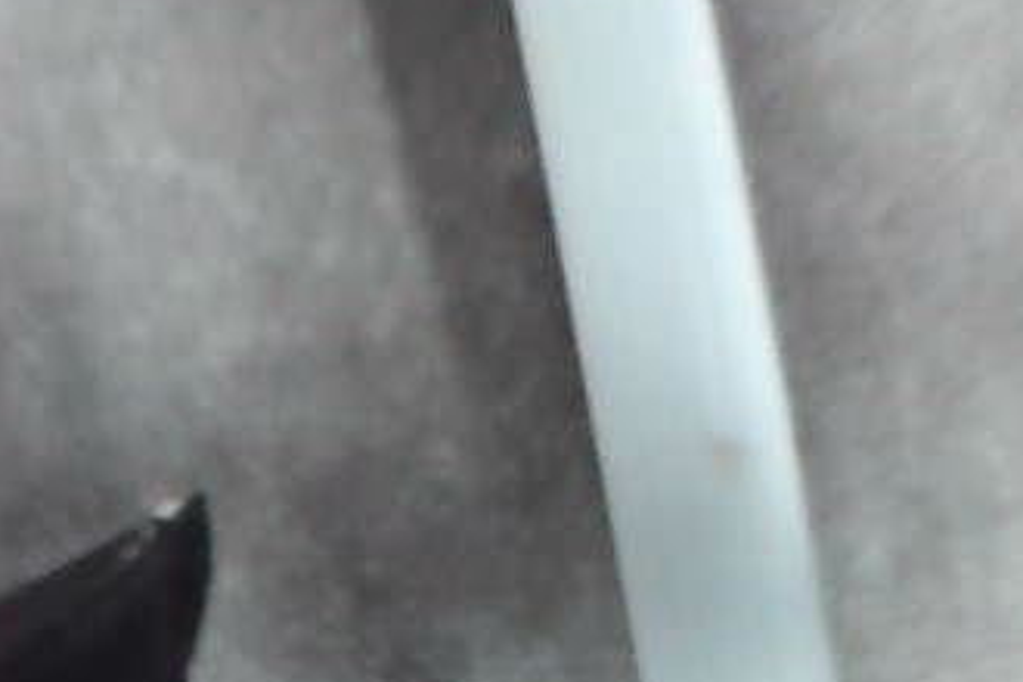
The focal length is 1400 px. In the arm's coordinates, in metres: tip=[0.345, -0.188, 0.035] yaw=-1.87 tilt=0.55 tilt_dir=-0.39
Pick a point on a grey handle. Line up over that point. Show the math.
Grey handle: pixel (668, 444)
Going straight down, the gripper lands at: (692, 593)
Offset right in the image: about -0.002 m
Offset up in the image: about 0.014 m
Image right, in the arm's axes = (cos(yaw), sin(yaw)) = (cos(-1.87), sin(-1.87)) = (-0.295, -0.956)
Image up, in the arm's axes = (-sin(yaw), cos(yaw)) = (0.956, -0.295)
Move = offset right * image right + offset up * image up = -0.002 * (-0.295, -0.956) + 0.014 * (0.956, -0.295) = (0.014, -0.002) m
New position = tip + move = (0.345, -0.188) + (0.014, -0.002) = (0.359, -0.190) m
Distance to move = sqrt(0.014^2 + (-0.002)^2) = 0.014 m
Already lined up (within 0.02 m)? 0.014 < 0.02, so yes
